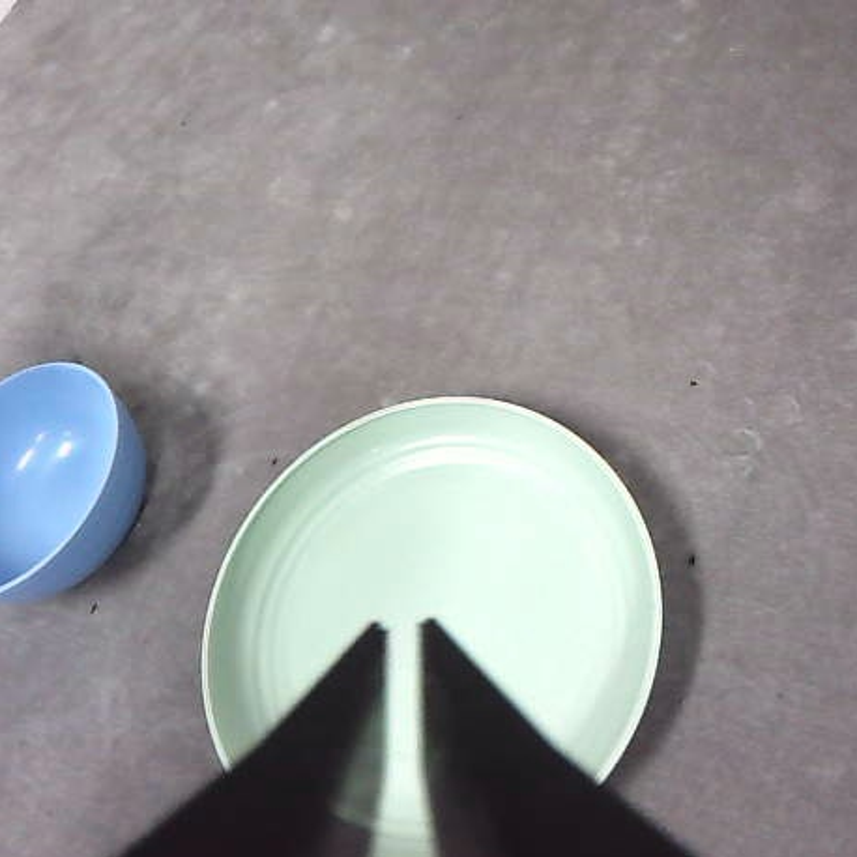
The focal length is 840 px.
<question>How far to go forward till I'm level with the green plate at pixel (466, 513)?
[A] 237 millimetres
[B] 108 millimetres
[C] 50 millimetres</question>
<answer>[A] 237 millimetres</answer>
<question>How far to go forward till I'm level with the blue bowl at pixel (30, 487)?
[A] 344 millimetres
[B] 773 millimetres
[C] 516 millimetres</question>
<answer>[A] 344 millimetres</answer>
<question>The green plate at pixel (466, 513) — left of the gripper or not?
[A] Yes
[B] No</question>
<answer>[B] No</answer>
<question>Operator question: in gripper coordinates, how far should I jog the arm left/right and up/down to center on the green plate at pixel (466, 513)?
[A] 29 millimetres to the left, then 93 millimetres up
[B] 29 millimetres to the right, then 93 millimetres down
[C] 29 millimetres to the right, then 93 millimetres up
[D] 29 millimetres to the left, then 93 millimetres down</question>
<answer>[B] 29 millimetres to the right, then 93 millimetres down</answer>
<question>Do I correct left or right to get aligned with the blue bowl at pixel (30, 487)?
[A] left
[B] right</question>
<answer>[A] left</answer>
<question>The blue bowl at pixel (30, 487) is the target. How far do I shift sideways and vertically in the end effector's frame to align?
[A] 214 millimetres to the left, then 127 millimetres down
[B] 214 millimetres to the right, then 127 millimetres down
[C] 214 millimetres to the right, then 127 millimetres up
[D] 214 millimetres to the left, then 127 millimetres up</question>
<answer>[A] 214 millimetres to the left, then 127 millimetres down</answer>
